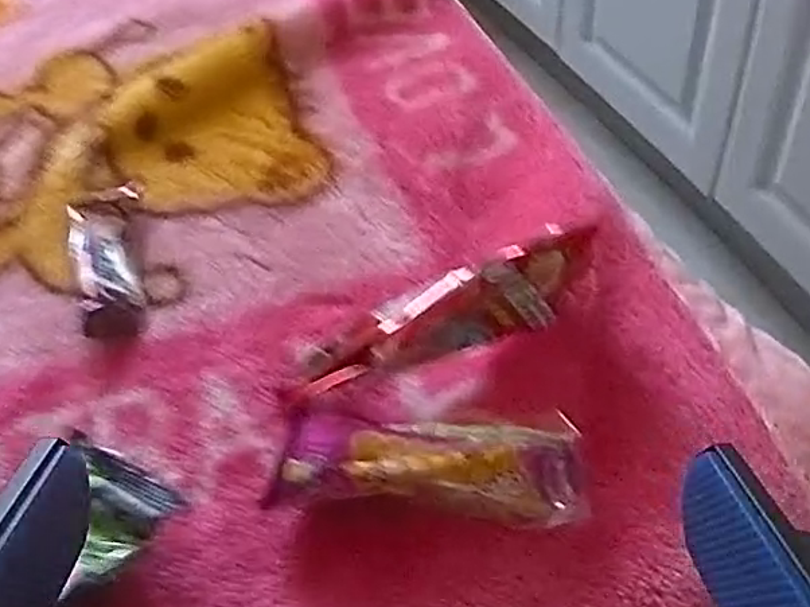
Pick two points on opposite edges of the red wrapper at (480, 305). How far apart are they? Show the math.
Physical size ≈ 9.3 cm
Edges: (303, 382), (584, 261)
Size in the image = √((584 - 303)² + (382 - 261)²) = 306 px
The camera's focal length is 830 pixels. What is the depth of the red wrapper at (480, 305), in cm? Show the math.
Distance = focal length × physical size / size in the image = 830 × 9.3 / 306 = 25.2 cm
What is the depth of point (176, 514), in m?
0.222
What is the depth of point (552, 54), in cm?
140.7
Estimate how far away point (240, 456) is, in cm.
23.7
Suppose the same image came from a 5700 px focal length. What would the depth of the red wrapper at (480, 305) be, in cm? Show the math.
Distance = focal length × physical size / size in the image = 5700 × 9.3 / 306 = 173.2 cm
